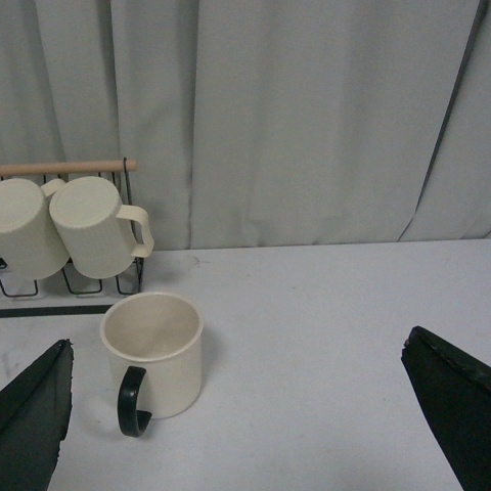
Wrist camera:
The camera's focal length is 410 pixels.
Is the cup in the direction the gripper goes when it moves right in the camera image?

No

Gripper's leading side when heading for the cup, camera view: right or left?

Left

